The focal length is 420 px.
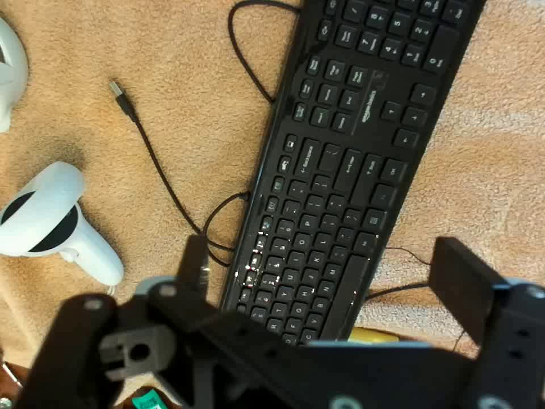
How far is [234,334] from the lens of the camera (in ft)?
0.29

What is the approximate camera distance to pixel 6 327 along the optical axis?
0.45 meters

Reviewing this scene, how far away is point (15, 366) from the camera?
0.47 metres

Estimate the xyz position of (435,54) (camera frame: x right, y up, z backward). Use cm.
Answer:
(12.8, 11.8, -34.2)

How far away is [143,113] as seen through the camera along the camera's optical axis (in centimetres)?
36.1

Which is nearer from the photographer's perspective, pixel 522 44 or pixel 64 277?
pixel 522 44

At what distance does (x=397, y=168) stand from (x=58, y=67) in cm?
30.5

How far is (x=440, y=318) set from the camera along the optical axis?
455 mm

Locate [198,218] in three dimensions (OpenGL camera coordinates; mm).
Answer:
(-71, -13, -397)

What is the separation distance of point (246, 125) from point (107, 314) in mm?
285

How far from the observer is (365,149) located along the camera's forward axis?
0.36m

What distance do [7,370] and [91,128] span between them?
0.33 meters

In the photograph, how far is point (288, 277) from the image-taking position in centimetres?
39.7

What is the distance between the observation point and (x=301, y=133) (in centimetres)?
35.3

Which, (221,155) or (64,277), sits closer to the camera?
(221,155)

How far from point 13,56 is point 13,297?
0.25m

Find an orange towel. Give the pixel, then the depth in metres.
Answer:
(514, 142), 0.392 metres

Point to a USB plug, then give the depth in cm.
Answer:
[122,101], 34.9 cm

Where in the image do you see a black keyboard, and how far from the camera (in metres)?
[327,170], 0.366 metres
